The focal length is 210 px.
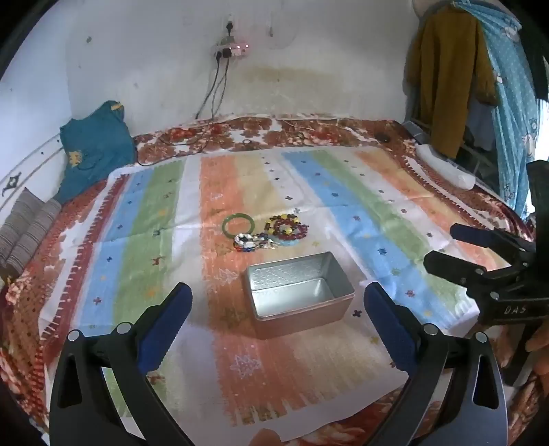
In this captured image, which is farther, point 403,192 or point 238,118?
point 238,118

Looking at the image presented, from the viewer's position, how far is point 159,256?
38.0 cm

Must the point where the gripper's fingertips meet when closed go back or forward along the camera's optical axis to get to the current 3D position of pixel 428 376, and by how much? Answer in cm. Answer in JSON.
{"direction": "back", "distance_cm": 8.9}

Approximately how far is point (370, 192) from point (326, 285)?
1.336 feet

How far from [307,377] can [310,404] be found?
0.041m

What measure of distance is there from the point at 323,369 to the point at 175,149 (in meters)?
0.935

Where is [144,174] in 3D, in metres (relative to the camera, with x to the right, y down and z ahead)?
(-0.488, -0.189, 0.645)

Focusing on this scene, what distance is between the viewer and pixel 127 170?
66.7cm

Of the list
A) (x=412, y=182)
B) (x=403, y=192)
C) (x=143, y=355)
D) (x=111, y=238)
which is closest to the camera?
(x=143, y=355)

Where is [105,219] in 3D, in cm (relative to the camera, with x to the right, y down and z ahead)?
(-49.5, -1.9, 45.6)

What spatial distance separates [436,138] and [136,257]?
1.369 m

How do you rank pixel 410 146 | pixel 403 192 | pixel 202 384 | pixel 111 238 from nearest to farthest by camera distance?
pixel 202 384, pixel 111 238, pixel 403 192, pixel 410 146

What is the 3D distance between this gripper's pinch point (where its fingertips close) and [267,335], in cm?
18.3

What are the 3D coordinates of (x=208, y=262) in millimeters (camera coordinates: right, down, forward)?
(-132, 69, 382)

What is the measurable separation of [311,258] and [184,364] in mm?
255

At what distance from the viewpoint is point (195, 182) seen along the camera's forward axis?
60.1 cm

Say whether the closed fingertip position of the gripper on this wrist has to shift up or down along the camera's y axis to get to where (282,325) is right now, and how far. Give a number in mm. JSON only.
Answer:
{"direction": "down", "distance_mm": 99}

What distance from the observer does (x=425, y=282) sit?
357mm

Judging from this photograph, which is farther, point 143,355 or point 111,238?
point 111,238

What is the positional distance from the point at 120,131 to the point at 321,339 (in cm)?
115.7

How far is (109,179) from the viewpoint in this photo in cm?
62.2

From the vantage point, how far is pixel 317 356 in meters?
0.254

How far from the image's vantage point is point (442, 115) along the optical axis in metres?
0.758

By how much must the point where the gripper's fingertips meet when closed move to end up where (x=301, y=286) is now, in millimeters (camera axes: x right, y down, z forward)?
(40, 69, 222)

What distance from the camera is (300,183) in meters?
0.626

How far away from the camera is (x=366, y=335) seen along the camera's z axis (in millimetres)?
274
